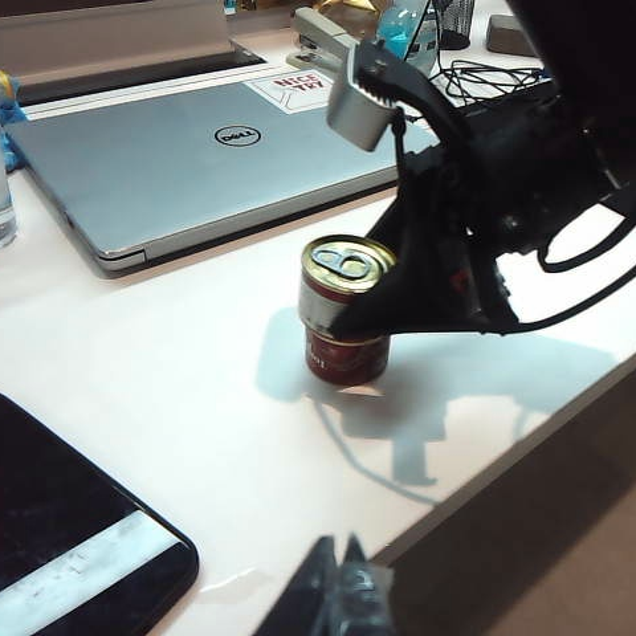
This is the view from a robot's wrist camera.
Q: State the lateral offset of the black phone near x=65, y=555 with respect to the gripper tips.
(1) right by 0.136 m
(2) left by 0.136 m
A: 2
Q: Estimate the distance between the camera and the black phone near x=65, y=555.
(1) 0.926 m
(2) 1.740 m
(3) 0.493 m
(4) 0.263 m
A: 4
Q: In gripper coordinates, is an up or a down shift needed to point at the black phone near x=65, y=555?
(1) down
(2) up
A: 1
